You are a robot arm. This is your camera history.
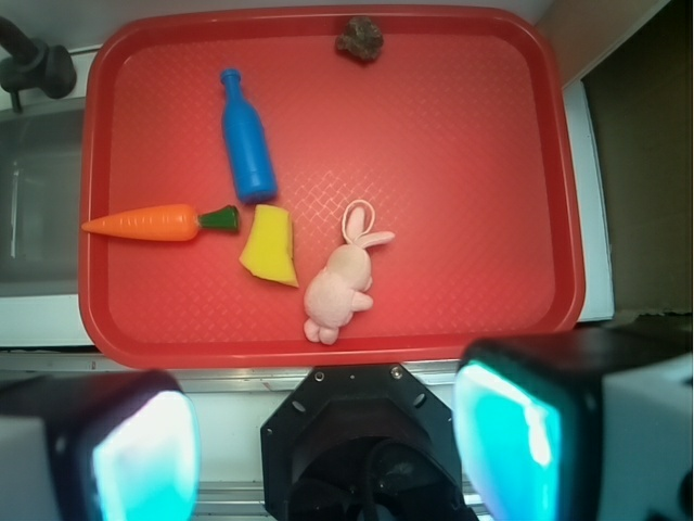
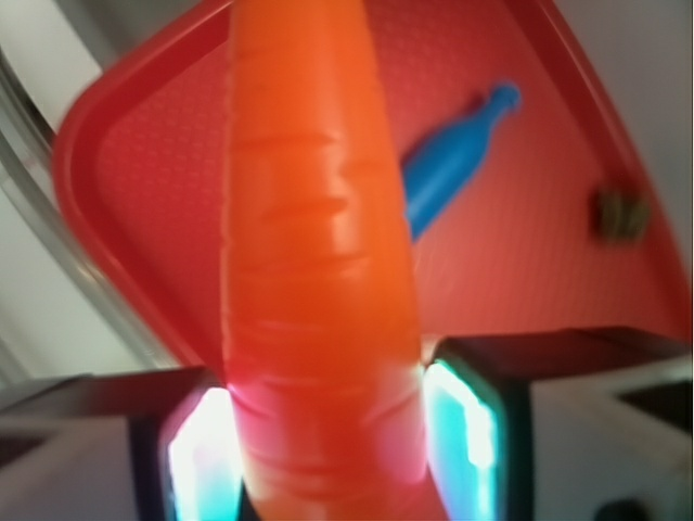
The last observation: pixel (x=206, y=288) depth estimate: 0.20 m
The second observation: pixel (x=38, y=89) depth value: 0.18 m
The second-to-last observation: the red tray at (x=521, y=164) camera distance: 0.31 m
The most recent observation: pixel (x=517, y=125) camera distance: 0.21 m
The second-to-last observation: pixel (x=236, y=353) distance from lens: 0.27 m
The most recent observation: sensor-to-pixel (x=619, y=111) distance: 0.21 m
